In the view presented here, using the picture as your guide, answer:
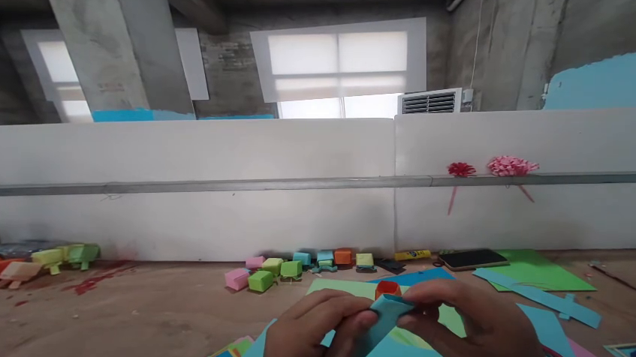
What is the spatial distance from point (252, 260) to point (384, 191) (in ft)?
1.336

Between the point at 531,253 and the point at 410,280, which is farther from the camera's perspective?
the point at 531,253

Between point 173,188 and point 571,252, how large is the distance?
1128 millimetres

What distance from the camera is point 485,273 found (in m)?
0.510

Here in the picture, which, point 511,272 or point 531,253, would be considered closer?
point 511,272

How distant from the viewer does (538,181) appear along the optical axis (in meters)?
0.536

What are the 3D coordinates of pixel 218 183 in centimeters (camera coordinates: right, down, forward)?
(-25.7, 2.0, 66.5)

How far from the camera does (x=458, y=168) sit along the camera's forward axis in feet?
1.878

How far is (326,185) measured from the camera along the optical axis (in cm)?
60.4

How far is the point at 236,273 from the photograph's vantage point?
55.9 cm

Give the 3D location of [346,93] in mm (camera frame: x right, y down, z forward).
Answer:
(450, -1696, 3635)

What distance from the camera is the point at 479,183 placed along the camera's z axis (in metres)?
0.555

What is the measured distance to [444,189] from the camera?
0.611 metres

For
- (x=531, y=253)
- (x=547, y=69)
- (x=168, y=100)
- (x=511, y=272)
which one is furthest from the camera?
(x=168, y=100)

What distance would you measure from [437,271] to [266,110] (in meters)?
3.712

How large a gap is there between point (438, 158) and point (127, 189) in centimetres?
82.6

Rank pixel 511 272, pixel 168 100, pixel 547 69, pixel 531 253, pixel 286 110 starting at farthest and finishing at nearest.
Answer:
pixel 286 110 > pixel 168 100 > pixel 547 69 > pixel 531 253 > pixel 511 272

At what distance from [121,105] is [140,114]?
0.268 meters

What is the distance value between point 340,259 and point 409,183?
309 mm

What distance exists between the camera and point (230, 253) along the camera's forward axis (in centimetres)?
68.6

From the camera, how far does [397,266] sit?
22.13 inches

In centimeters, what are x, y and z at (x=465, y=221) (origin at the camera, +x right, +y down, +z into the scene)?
(41.1, 15.9, 61.0)

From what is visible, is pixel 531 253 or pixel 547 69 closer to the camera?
pixel 531 253
